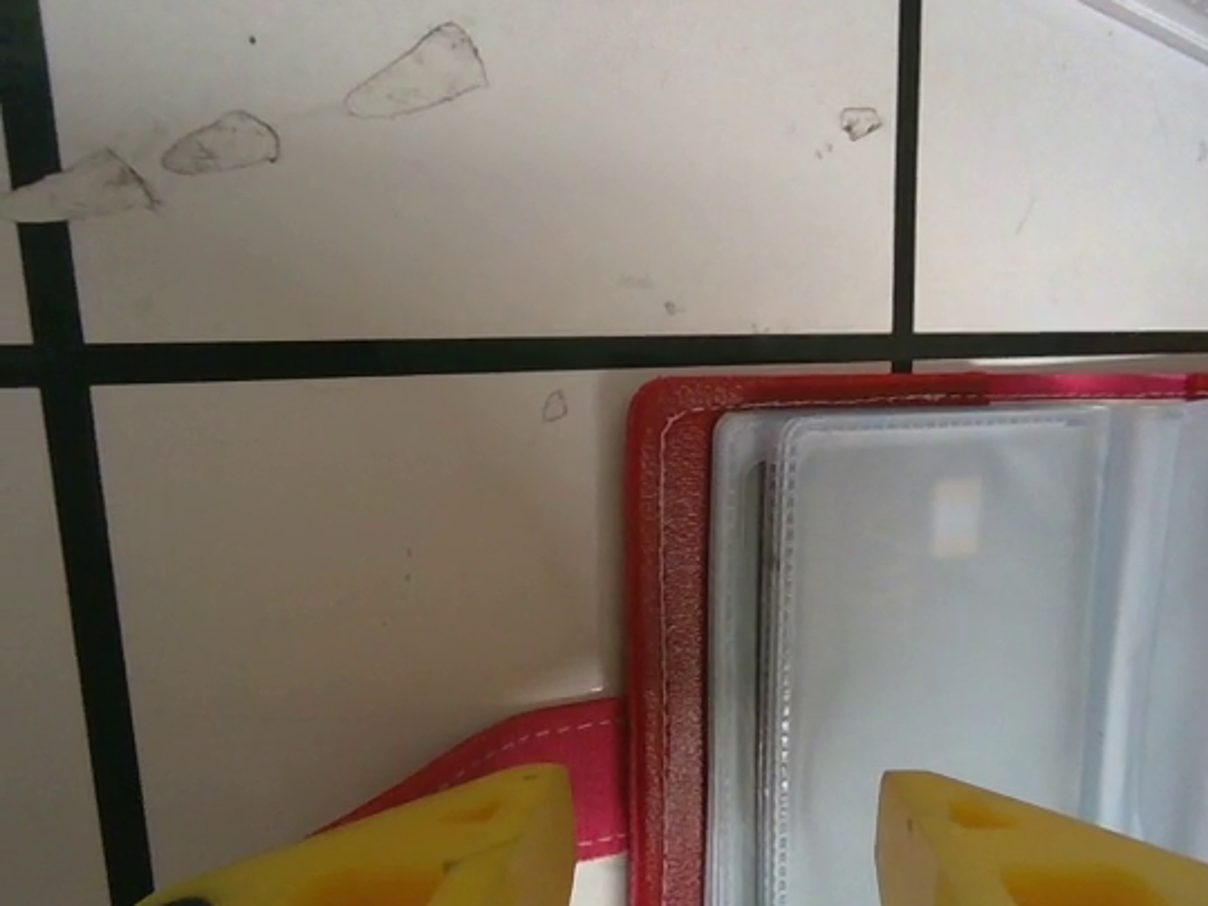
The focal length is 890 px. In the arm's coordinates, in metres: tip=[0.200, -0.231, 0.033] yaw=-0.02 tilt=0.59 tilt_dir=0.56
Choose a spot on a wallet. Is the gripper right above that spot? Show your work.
Wallet: pixel (666, 617)
Spot straight below the gripper: (643, 736)
Gap right in the image ≈ 0.003 m
Gap up in the image ≈ 0.015 m
Image right, in the arm's axes = (cos(yaw), sin(yaw)) = (cos(-0.02), sin(-0.02)) = (1.000, -0.020)
Image up, in the arm's axes = (-sin(yaw), cos(yaw)) = (0.020, 1.000)
Move = gap right × image right + gap up × image up = 0.003 × (1.000, -0.020) + 0.015 × (0.020, 1.000) = (0.003, 0.015) m
Target = tip + move = (0.200, -0.231) + (0.003, 0.015) = (0.203, -0.216) m
Length of the move = √(0.003² + 0.015²) = 0.015 m
Lined up (within 0.02 m)? 0.015 < 0.02, so yes
